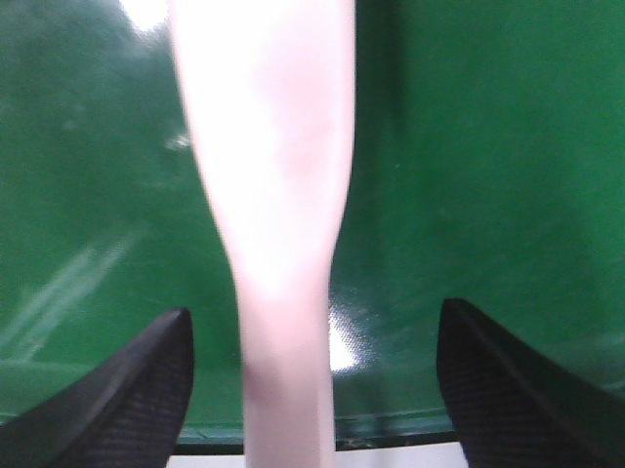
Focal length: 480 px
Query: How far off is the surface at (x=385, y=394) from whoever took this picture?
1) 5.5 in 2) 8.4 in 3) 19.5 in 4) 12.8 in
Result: 2) 8.4 in
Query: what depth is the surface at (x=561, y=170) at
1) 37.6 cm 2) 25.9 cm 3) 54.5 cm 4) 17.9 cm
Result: 4) 17.9 cm
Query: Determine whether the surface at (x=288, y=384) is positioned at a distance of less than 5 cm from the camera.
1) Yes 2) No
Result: 2) No
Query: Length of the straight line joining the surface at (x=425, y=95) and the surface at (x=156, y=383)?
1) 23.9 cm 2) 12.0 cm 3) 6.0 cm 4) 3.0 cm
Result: 2) 12.0 cm
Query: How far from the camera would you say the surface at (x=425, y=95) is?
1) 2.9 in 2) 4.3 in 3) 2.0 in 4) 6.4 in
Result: 4) 6.4 in
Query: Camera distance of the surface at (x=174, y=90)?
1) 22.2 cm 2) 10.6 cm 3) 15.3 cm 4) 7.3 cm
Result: 3) 15.3 cm
